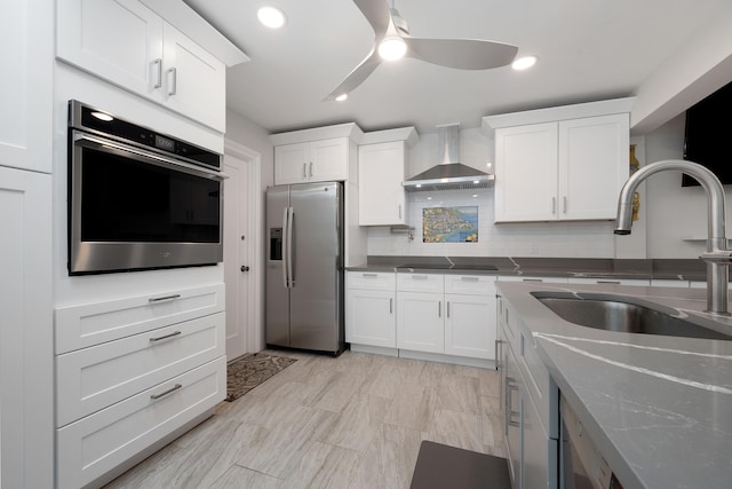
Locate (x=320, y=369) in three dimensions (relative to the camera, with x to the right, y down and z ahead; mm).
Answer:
(-420, 1158, 2732)

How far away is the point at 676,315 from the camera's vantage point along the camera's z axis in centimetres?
95

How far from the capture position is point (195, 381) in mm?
1739

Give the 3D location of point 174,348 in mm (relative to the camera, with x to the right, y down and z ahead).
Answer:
(-1057, 574, 1623)

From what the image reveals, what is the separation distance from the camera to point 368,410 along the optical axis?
2.04 m

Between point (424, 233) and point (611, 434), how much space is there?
3.19m

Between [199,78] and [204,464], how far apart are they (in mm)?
2157

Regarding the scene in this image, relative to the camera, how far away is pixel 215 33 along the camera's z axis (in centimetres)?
175

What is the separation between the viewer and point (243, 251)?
3.07 metres

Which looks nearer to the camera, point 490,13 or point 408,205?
point 490,13

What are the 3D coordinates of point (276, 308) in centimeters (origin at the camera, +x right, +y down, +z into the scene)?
(-98, 70, 321)

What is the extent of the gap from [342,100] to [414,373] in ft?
8.42

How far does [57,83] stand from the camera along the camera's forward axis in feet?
3.90

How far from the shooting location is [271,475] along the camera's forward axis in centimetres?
147

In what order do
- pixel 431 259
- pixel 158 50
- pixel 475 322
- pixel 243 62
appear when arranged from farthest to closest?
pixel 431 259, pixel 475 322, pixel 243 62, pixel 158 50

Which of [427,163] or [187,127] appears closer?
[187,127]

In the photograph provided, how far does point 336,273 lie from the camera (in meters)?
3.04

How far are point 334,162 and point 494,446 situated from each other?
2.74 m

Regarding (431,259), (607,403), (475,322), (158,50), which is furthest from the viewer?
(431,259)

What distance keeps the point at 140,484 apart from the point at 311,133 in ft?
9.90

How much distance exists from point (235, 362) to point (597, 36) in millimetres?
3824

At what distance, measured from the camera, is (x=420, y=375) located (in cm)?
262

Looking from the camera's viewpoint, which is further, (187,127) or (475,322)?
(475,322)
